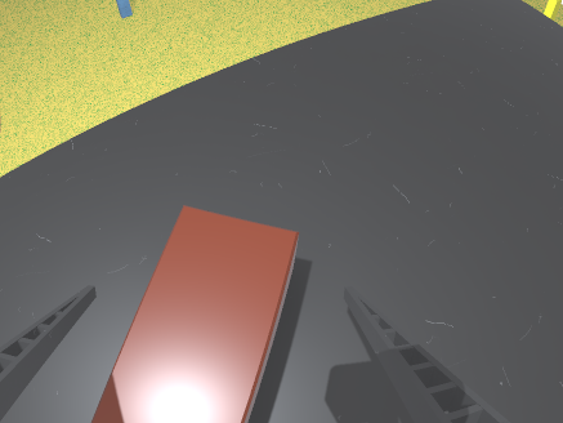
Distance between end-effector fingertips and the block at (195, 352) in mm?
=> 26 mm
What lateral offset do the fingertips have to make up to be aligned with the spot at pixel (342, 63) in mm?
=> 105 mm to the right
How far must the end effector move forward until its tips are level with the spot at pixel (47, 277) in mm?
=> 51 mm
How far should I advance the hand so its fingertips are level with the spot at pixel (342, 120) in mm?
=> 126 mm
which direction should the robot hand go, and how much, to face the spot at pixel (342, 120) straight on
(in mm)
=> 88 mm to the right, 79 mm up
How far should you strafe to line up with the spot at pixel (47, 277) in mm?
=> 114 mm to the left
